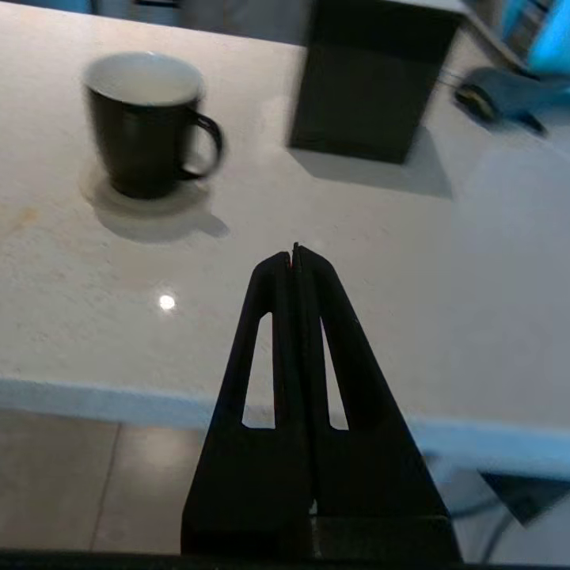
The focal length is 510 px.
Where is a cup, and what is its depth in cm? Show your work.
Position in the image: (147, 127)
Endpoints: (128, 51), (176, 188)
Span in the image = √((176 − 128)² + (188 − 51)²) = 145 px
Real span ≈ 10.5 cm
Distance = focal length × real span / span in the image = 510 × 10.5 / 145 = 36.9 cm
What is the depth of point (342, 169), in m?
0.475
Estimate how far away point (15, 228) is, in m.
0.362
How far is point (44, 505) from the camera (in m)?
1.043
